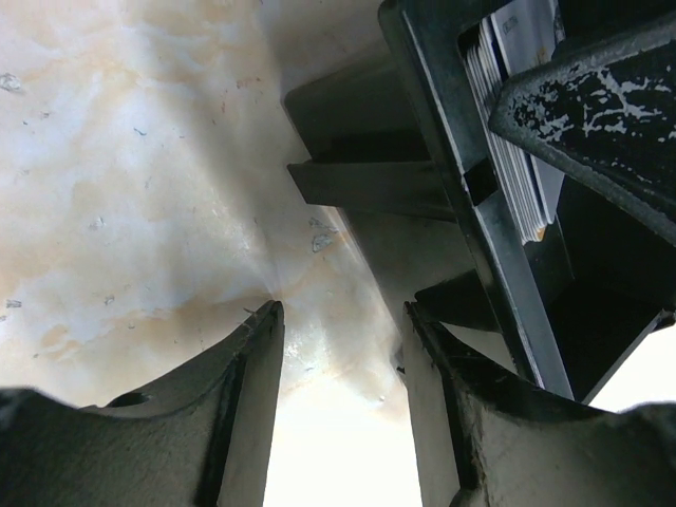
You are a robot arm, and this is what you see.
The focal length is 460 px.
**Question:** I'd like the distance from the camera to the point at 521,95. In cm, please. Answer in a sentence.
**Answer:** The point at 521,95 appears at a camera distance of 9.7 cm.

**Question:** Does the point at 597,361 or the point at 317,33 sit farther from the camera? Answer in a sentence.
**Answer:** In this photo, of the point at 597,361 and the point at 317,33, the more distant one is the point at 597,361.

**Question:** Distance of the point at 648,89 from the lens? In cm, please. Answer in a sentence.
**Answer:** The point at 648,89 sits 8.2 cm from the camera.

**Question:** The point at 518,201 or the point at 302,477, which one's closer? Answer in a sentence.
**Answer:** Measured from the camera, the closer of the point at 302,477 and the point at 518,201 is the point at 518,201.

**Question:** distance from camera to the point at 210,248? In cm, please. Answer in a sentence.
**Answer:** The point at 210,248 appears at a camera distance of 14.1 cm.

